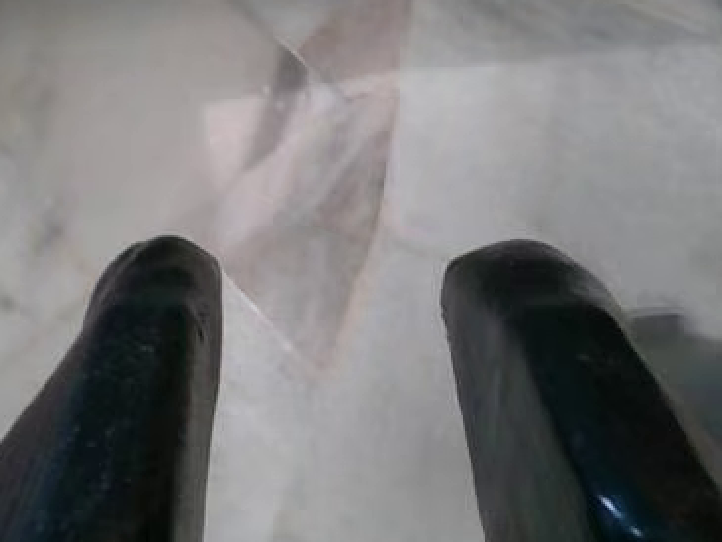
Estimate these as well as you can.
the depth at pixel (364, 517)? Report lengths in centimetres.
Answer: 65
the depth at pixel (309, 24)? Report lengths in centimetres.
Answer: 64
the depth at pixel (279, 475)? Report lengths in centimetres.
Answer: 65
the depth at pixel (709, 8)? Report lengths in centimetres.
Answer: 61
